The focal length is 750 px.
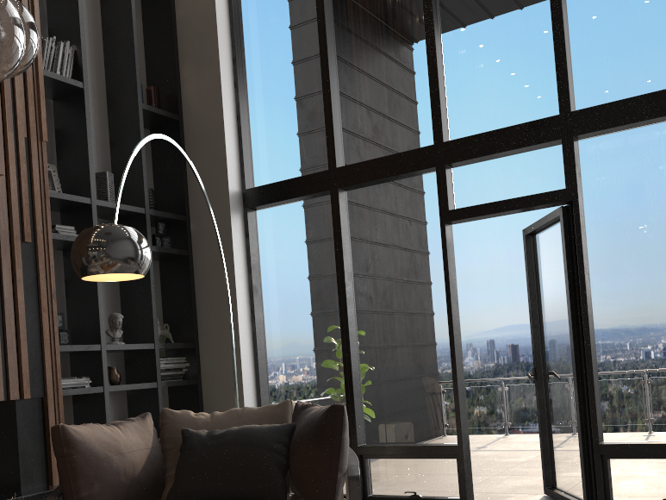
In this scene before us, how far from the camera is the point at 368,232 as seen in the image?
18.4 ft

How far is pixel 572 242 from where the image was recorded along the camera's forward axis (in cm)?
479

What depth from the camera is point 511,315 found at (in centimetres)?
2271

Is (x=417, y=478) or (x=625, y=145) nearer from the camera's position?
(x=625, y=145)

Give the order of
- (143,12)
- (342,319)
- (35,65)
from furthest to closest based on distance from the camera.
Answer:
(143,12)
(342,319)
(35,65)

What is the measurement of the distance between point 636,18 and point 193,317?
148 inches

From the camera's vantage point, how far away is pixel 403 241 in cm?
545

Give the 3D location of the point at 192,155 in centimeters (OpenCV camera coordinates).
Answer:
(-113, -75, 623)

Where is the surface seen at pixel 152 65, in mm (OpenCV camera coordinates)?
(-1489, -1503, 6488)

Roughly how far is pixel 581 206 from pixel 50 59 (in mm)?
3653

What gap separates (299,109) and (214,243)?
4.06 ft

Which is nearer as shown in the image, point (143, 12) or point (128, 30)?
point (128, 30)

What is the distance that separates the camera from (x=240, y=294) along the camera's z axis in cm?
592

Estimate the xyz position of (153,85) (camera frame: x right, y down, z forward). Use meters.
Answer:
(-1.48, -1.34, 6.47)

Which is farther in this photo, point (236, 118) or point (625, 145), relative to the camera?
point (236, 118)

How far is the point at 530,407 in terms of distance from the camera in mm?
9421

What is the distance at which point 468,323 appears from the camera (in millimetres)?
23249

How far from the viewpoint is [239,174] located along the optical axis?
20.1 ft

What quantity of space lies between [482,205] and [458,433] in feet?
5.00

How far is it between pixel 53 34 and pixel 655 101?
162 inches

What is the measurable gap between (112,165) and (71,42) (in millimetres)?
926

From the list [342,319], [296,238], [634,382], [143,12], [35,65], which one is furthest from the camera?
[143,12]

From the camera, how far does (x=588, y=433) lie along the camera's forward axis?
15.1ft
